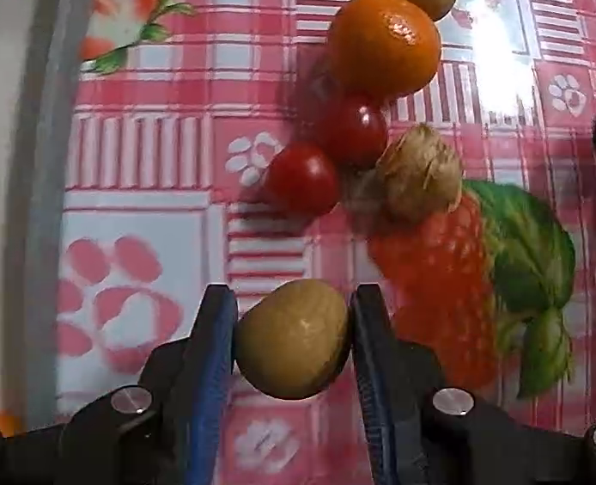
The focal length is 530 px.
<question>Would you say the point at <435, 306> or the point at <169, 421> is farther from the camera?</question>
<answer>My answer is the point at <435, 306>.</answer>
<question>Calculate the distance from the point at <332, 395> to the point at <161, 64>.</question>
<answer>approx 0.127 meters</answer>
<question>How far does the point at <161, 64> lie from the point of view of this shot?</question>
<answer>It's 0.172 meters away.</answer>
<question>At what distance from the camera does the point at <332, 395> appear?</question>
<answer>About 0.173 meters.</answer>
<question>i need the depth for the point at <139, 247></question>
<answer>Roughly 0.167 meters.</answer>
